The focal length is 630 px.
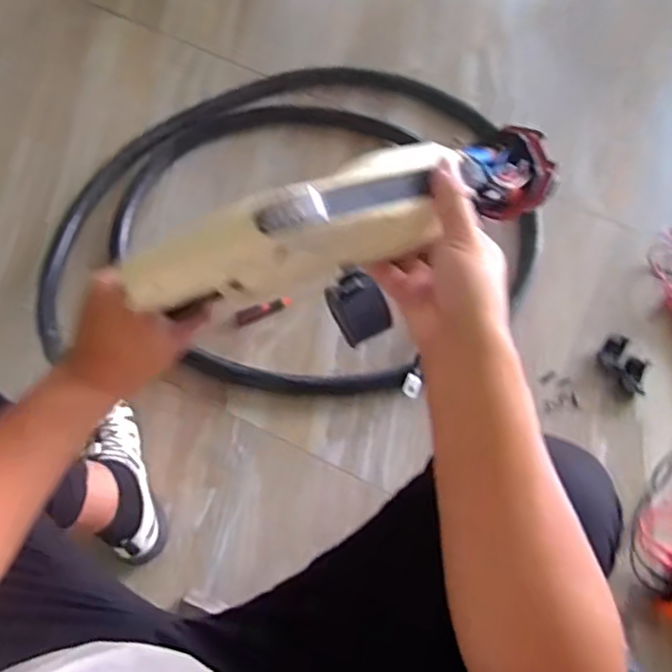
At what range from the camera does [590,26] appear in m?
1.37

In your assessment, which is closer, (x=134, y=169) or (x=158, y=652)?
(x=158, y=652)

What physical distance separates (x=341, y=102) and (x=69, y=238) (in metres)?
0.55

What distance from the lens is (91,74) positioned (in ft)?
4.06

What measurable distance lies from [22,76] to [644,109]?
1.23 meters

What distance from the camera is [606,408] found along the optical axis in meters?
1.02

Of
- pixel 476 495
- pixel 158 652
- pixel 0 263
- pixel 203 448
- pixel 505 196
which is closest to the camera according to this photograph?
pixel 476 495

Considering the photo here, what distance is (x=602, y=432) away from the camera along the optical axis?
1.01 meters

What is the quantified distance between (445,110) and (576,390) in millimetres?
557

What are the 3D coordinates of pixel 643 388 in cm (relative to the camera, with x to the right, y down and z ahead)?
(49.6, 8.5, 101.9)

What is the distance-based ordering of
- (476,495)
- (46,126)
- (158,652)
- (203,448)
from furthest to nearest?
(46,126) → (203,448) → (158,652) → (476,495)

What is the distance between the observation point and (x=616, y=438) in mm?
1007

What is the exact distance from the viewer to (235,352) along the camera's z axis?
41.17 inches

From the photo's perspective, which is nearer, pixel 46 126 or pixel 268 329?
pixel 268 329

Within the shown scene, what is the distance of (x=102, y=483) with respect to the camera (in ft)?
2.61

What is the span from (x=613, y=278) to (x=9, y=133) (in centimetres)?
114.5

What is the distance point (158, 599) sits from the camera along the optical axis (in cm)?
89.9

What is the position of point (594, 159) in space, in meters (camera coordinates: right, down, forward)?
(0.512, -0.349, 1.249)

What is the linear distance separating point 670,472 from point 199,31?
1.20 meters

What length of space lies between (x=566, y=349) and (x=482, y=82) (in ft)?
1.85

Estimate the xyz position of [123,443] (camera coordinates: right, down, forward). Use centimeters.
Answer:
(-31.0, 15.7, 92.1)

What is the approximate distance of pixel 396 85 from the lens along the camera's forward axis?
3.884 ft

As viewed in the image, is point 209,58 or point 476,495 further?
point 209,58
